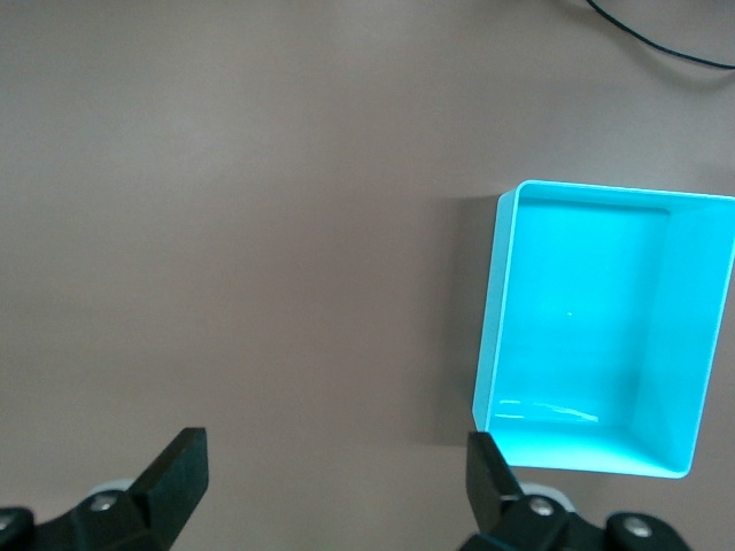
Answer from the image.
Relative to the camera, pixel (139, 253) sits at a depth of 573 mm.
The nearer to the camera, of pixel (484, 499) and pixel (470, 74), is pixel (484, 499).
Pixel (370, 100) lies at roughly 542 mm from the camera.
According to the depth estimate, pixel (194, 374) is 598 mm from the camera.
